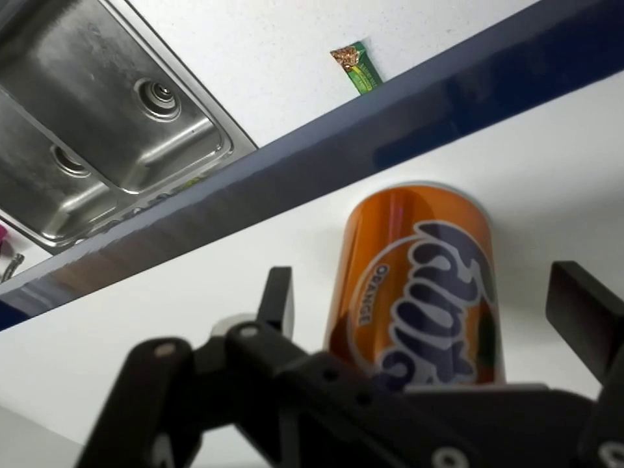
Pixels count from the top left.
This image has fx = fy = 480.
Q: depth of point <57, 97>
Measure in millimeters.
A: approx. 1044 millimeters
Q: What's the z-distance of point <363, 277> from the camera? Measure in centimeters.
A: approx. 15.2 centimeters
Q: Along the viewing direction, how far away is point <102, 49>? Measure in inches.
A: approx. 37.1 inches
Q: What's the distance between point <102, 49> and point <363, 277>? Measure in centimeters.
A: approx. 97.0 centimeters
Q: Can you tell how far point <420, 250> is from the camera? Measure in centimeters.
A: approx. 15.0 centimeters
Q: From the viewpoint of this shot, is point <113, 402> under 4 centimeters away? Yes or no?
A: no
